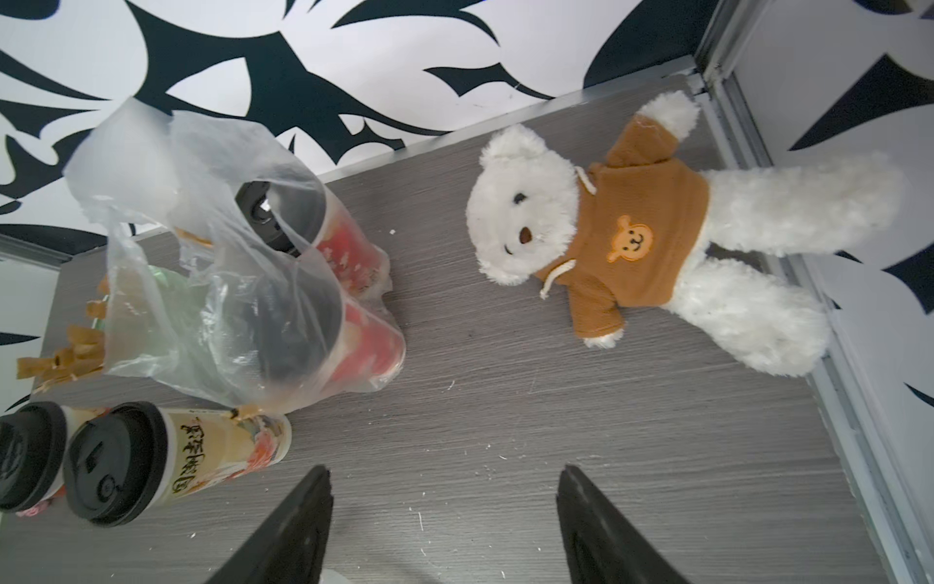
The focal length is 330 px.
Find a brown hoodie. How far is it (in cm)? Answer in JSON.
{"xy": [640, 222], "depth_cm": 28.5}
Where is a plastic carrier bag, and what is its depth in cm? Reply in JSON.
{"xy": [270, 329], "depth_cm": 18.9}
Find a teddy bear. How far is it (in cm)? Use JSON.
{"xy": [611, 229], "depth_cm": 29.2}
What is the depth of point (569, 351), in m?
0.355
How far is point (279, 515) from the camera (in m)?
0.074
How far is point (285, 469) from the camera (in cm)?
41.1
